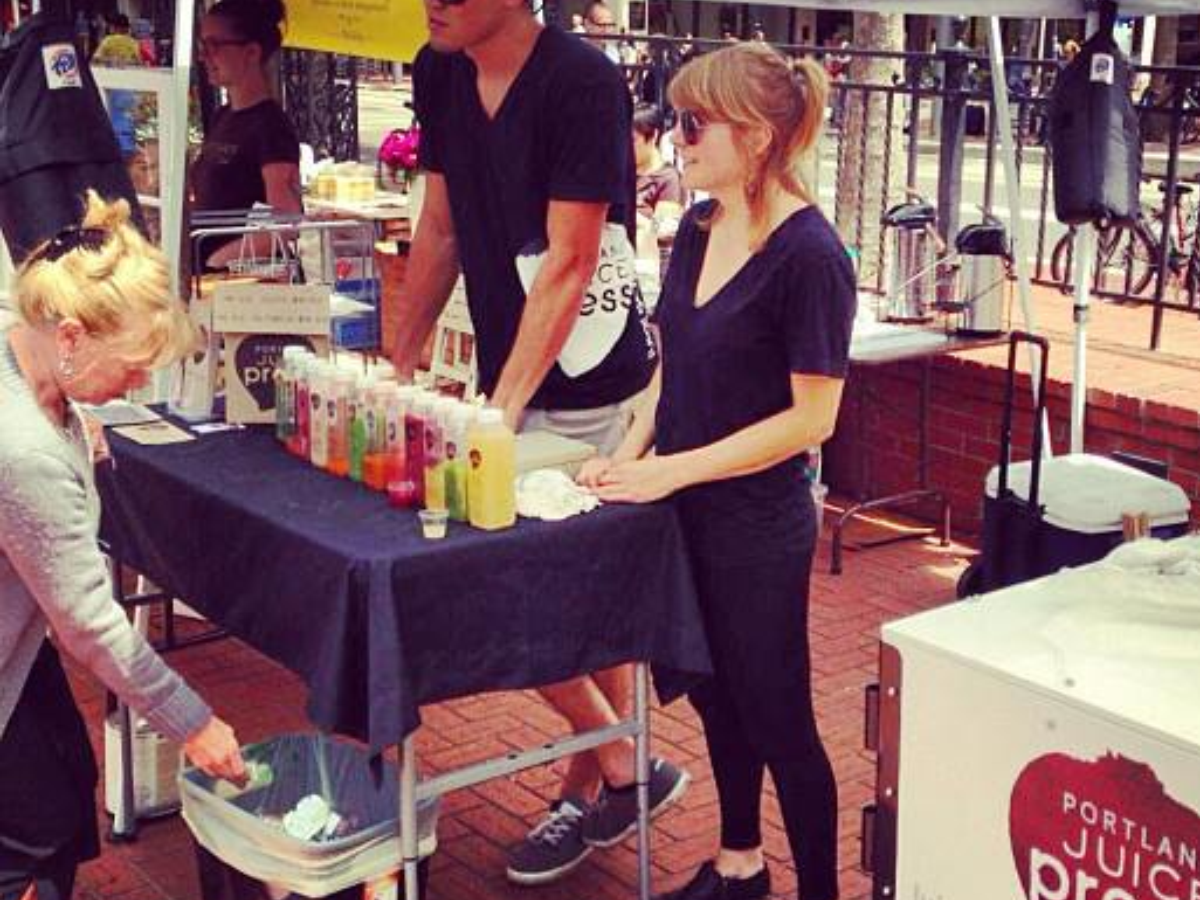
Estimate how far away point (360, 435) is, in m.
3.471
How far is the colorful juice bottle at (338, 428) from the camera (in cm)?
353.1
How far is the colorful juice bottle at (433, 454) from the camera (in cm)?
328.5
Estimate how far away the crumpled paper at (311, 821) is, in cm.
317.6
